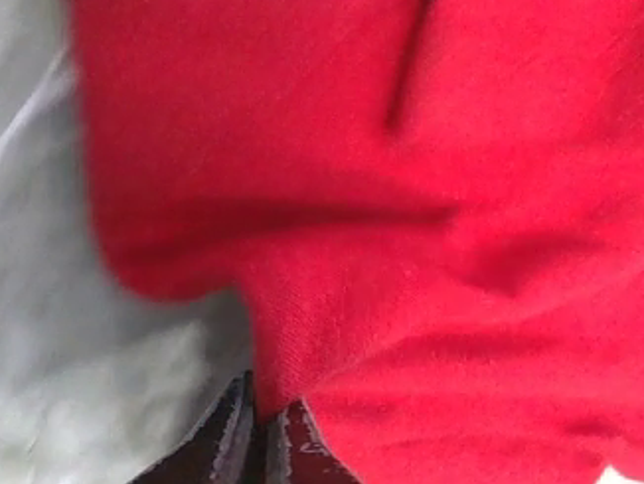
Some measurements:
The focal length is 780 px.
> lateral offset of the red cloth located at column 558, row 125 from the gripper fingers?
Should be 0.066 meters to the right.
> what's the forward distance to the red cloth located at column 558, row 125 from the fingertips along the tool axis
Approx. 0.067 meters.
